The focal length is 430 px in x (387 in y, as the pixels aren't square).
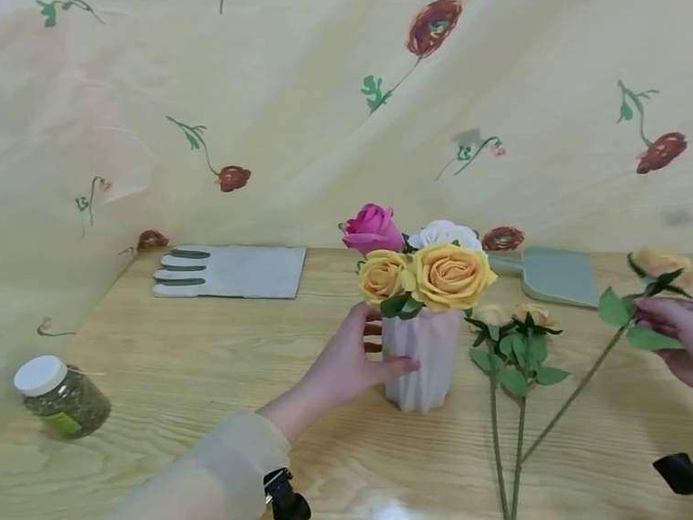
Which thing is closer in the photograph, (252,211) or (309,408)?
(309,408)

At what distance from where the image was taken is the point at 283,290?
69.0cm

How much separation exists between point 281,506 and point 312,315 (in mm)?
306

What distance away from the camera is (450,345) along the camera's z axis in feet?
1.41

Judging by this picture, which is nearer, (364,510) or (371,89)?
(364,510)

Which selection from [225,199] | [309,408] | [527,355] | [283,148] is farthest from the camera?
[225,199]

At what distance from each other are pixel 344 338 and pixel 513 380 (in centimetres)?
23.2

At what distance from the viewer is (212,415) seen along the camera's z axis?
540 mm

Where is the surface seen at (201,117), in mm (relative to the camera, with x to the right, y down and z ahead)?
(-207, -224, 600)

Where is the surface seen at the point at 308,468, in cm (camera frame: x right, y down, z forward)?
(-4.2, 25.1, 48.0)

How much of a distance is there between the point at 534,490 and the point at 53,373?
52.8 cm

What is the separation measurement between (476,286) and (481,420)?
0.29 metres

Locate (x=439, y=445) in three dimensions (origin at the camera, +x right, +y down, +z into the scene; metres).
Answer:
(0.103, 0.228, 0.488)

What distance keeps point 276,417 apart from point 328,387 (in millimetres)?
55

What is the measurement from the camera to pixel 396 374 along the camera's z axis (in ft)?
1.41

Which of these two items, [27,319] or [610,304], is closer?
[610,304]

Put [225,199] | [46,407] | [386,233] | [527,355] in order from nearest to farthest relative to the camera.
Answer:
[386,233], [46,407], [527,355], [225,199]

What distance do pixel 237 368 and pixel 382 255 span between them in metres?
0.34

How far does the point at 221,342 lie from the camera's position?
2.053 feet

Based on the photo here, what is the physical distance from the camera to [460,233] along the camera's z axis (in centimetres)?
35.7

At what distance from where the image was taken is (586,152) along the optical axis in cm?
58.8

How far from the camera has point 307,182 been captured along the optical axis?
67.0 centimetres

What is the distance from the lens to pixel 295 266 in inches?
29.20
